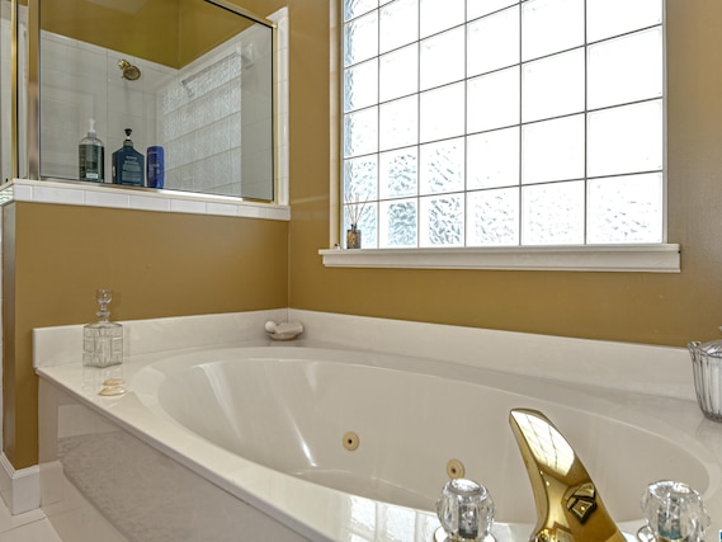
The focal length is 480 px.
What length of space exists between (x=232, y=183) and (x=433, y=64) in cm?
107

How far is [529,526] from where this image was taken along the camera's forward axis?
66cm

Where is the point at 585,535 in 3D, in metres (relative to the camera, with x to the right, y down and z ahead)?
(0.28, 0.32, 0.60)

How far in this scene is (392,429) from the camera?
5.21ft

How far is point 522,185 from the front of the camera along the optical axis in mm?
1684

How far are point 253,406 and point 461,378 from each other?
0.76m

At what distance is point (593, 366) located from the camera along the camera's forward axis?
4.67 feet

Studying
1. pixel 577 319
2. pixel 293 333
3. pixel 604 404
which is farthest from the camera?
pixel 293 333

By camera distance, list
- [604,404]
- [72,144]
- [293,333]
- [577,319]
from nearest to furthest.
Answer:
[604,404], [577,319], [72,144], [293,333]

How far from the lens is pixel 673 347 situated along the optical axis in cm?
130

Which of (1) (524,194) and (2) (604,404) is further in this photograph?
(1) (524,194)

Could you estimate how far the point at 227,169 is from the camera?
235 cm

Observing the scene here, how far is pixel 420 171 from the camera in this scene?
1.98m

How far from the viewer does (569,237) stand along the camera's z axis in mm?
1584

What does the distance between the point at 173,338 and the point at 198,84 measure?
4.58 feet

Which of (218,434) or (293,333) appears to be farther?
(293,333)

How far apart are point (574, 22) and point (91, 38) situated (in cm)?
210

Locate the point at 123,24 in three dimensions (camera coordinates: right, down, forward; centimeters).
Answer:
(-125, -129, 247)

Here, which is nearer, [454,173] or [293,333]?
[454,173]

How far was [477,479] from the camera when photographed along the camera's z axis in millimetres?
1379

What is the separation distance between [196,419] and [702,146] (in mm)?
1645

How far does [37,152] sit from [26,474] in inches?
44.7

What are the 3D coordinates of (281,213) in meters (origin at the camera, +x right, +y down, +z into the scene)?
(-0.40, -0.29, 2.38)
